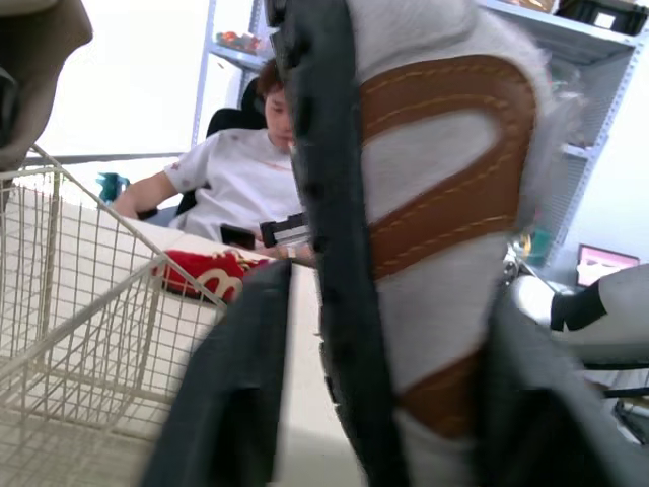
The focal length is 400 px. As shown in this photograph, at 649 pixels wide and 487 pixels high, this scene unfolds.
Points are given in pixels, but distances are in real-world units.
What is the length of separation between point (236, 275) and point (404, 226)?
47.6cm

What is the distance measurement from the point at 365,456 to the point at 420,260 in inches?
1.44

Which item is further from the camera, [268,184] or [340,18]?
[268,184]

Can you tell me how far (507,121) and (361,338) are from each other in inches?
1.69

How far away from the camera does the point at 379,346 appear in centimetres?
6.8

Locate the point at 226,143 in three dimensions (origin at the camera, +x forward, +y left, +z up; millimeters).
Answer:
(1098, 273, 272)

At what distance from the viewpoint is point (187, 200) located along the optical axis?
3.575ft

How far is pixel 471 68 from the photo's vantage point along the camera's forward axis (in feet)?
0.211

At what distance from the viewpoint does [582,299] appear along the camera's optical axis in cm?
30.0

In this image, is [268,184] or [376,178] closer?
[376,178]

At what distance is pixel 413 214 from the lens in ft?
0.218

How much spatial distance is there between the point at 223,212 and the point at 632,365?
86.4cm

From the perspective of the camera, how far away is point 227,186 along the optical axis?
1.024 meters

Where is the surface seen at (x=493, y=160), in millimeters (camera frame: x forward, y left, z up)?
(64, -27, 13)

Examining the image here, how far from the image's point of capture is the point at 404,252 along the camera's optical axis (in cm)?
6.7

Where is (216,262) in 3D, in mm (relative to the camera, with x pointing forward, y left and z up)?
(528, 145, -26)

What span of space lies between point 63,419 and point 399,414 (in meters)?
0.320

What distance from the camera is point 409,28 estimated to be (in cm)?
6.6

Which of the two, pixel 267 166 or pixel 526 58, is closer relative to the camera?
pixel 526 58

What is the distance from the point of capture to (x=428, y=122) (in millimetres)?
66
